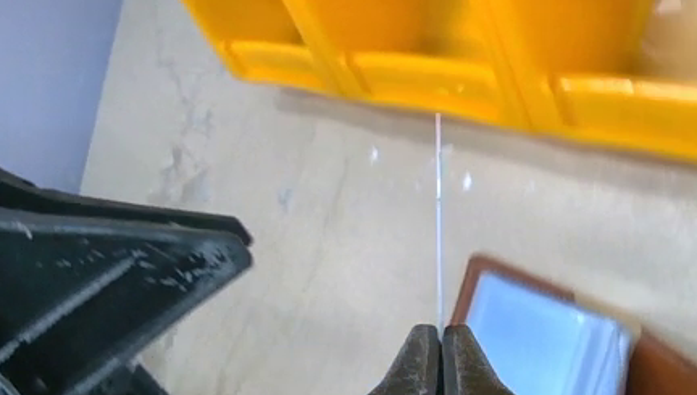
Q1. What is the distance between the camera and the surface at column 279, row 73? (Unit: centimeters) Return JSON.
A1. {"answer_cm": 41.1}

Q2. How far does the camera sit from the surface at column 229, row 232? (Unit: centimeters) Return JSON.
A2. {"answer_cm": 24.2}

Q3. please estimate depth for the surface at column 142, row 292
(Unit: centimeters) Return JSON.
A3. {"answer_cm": 23.4}

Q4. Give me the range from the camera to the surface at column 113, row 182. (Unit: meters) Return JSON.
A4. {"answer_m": 0.661}

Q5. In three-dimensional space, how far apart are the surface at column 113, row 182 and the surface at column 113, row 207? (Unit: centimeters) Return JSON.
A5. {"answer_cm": 42.1}

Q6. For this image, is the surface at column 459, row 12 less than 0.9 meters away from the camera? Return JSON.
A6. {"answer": true}

